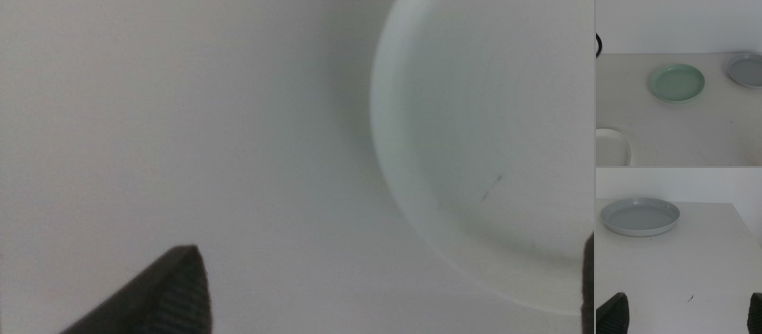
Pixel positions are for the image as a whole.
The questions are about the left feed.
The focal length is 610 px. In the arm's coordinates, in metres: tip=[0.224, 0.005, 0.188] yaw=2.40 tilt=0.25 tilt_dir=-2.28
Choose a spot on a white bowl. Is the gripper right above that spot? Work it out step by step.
White bowl: pixel (578, 105)
Going straight down, the gripper lands at: (394, 156)
Gap right in the image ≈ 0.082 m
Gap up in the image ≈ 0.020 m
Image right, in the arm's axes = (cos(yaw), sin(yaw)) = (cos(2.40), sin(2.40)) = (-0.737, 0.675)
Image up, in the arm's axes = (-sin(yaw), cos(yaw)) = (-0.675, -0.737)
Move = gap right × image right + gap up × image up = 0.082 × (-0.737, 0.675) + 0.020 × (-0.675, -0.737) = (-0.074, 0.041) m
New position = tip + move = (0.224, 0.005) + (-0.074, 0.041) = (0.150, 0.046) m
Length of the move = √((-0.074)² + 0.041²) = 0.085 m
Lined up (within 0.02 m)? 0.085 ≥ 0.02, so no
